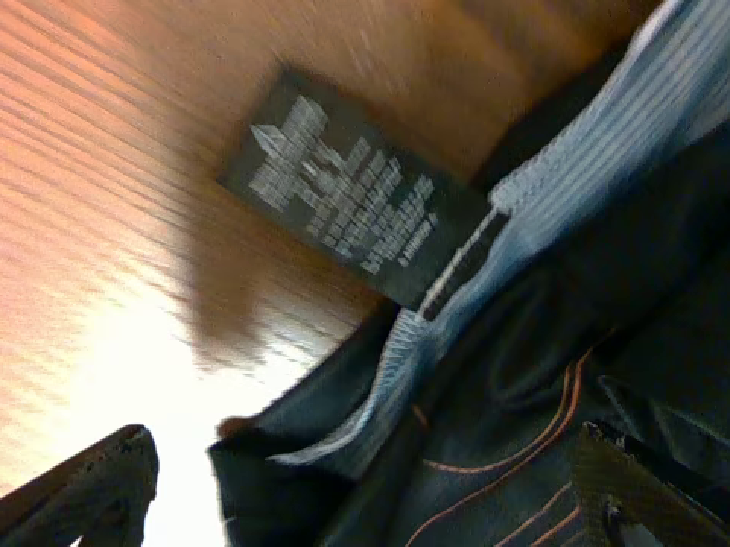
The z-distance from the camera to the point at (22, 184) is 4.3 inches.
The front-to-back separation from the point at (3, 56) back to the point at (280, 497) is 1.1 inches.
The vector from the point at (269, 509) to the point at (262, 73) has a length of 4.3 inches.
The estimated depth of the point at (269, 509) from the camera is 5.2 inches.
